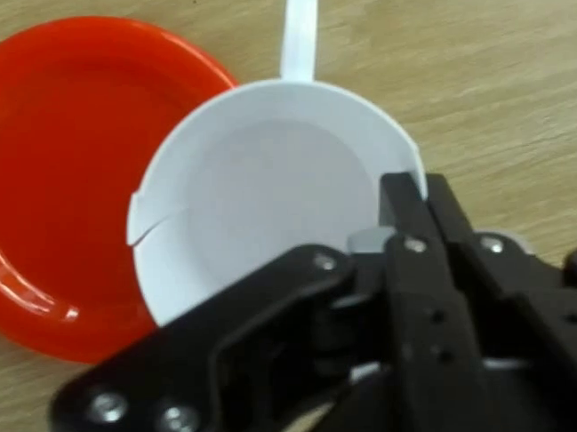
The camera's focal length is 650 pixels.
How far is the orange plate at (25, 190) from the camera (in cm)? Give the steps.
True size ≈ 13.2 cm
Edge pixels: (4, 334), (114, 16)
Size in the image = √((114 - 4)² + (334 - 16)²) = 336 px
Distance = focal length × true size / size in the image = 650 × 13.2 / 336 = 25.5 cm
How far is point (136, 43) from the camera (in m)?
0.253
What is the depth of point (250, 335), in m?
0.099
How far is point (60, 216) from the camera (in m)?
0.261
